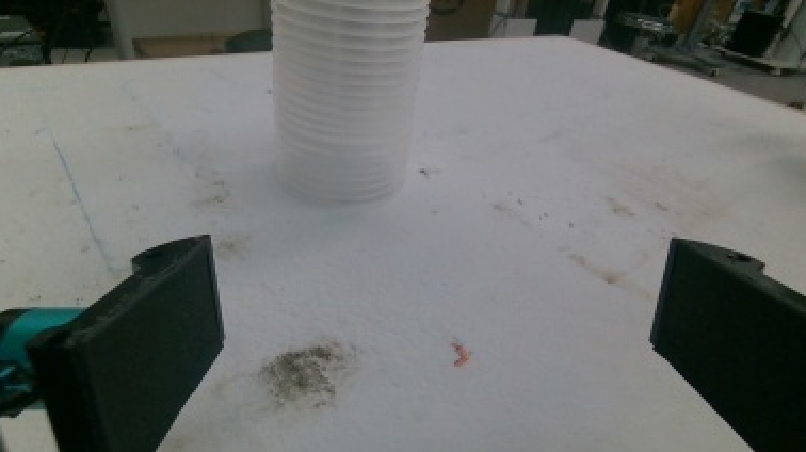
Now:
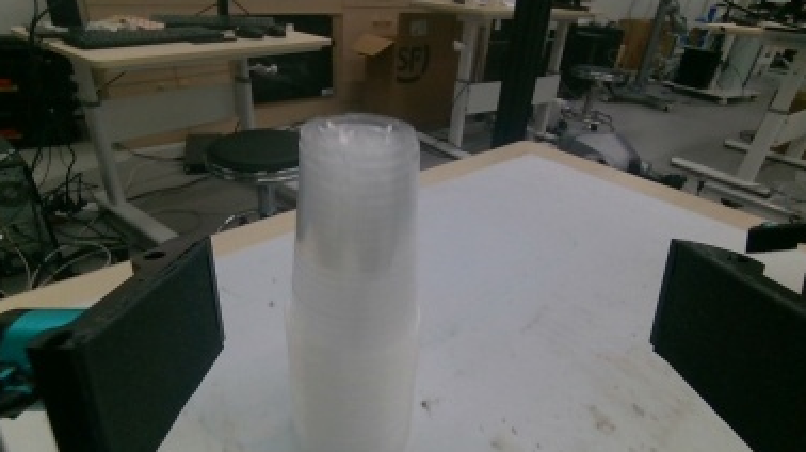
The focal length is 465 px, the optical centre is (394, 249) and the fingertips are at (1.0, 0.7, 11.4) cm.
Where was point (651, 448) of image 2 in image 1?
[672, 233]
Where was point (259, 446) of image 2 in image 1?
[235, 175]
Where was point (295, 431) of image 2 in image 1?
[276, 171]
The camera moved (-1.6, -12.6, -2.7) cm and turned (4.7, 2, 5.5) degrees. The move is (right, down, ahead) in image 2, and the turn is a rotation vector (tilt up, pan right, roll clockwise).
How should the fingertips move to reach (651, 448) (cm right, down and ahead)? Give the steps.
Match in image 1: (672, 233)
Lens distortion: small
Without the rotation = (672, 233) rotated by (-4.7, -2, -5.5) degrees = (649, 246)
Parallax in y = 246 − 448 = -202 px
Pixels from centre = 246 − 249 = -3 px
Depth = (focal length × move down − pixels from centre × move ahead) / parallax = (465 × (-12.6) − (-3) × (-2.7)) / (-202) = (-5859 − 8.1) / (-202) = -5867.1 / (-202) = 29.0 cm
Right of the camera ≈ 16.2 cm
Down from the camera ≈ 12.6 cm
Offset = (right, down, depth) − fingertips = (16.2, 12.6, 29.0) − (1.0, 0.7, 11.4) = (15.2, 11.9, 17.6) cm
Between the fingers? no
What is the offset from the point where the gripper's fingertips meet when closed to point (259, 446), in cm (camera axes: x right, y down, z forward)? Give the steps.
Match in image 1: (235, 175)
Lens distortion: small
Without the rotation = (235, 175) rotated by (-4.7, -2, -5.5) degrees = (213, 229)
Parallax in y = 229 − 446 = -217 px
Pixels from centre = 229 − 249 = -20 px
Depth = (focal length × move down − pixels from centre × move ahead) / parallax = (465 × (-12.6) − (-20) × (-2.7)) / (-217) = (-5859 − 54) / (-217) = -5913 / (-217) = 27.2 cm
Right of the camera = (x − centre x) × depth / focal length = (259 − 394) × 27.2 / 465 = -7.9 cm
Down from the camera = (y − centre y) × depth / focal length = (446 − 249) × 27.2 / 465 = 11.5 cm
Offset = (right, down, depth) − fingertips = (-7.9, 11.5, 27.2) − (1.0, 0.7, 11.4) = (-8.9, 10.8, 15.8) cm
Between the fingers? no
